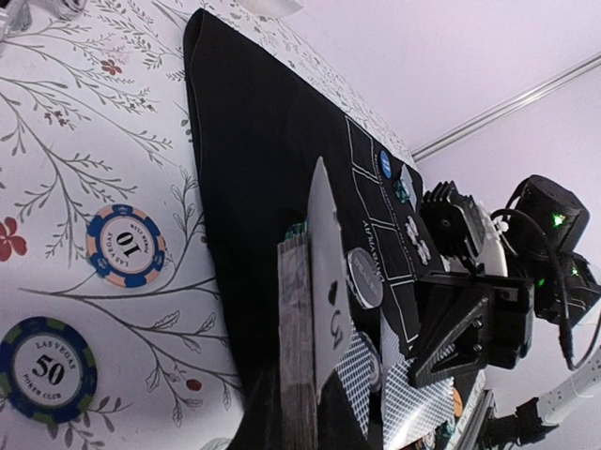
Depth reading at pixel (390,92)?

Looks like 696 mm.

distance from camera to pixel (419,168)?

The camera is 959 mm from pixel (419,168).

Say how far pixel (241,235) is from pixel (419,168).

Somewhere around 890 mm.

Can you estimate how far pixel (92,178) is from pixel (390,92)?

708 mm or so.

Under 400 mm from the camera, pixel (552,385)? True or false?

False.

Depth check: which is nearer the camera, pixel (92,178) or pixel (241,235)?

Should be pixel (92,178).

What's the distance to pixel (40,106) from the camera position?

Looks like 115 mm.

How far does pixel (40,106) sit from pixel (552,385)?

I'd say 1033 mm.

